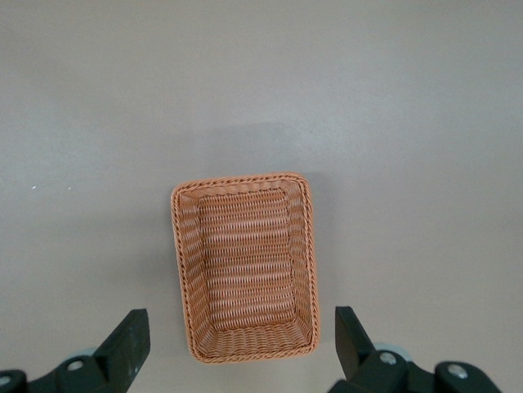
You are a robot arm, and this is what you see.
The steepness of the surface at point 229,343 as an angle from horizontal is 70 deg.
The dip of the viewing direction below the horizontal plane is 84 deg.
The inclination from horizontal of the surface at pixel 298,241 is 65 deg.
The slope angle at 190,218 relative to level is 67 deg.
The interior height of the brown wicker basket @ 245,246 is 6 cm.
